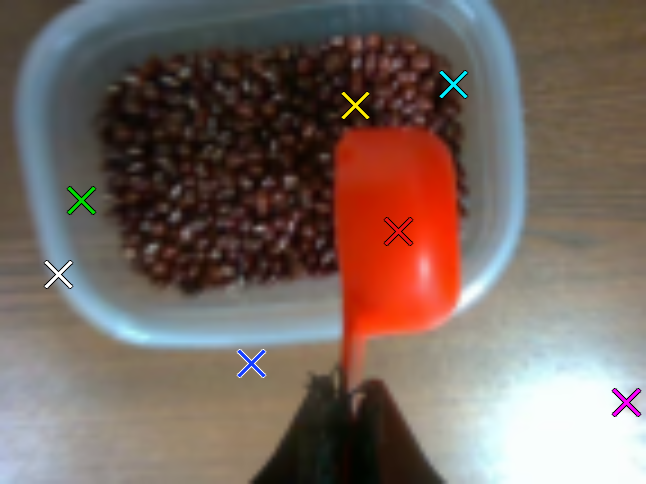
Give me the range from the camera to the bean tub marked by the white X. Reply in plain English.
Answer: The bean tub marked by the white X sits about 15.4 centimeters away.
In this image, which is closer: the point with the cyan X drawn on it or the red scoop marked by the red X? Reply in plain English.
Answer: The red scoop marked by the red X is nearer.
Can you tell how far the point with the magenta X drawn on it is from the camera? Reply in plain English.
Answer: About 20.6 centimeters.
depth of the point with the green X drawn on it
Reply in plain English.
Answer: Its depth is about 16.2 centimeters.
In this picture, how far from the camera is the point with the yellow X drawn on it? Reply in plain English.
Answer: Close to 16.5 centimeters.
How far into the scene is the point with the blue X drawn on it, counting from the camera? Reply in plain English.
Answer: Maybe 23.0 centimeters.
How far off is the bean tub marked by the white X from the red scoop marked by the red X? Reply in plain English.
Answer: Best guess: 12.1 centimeters.
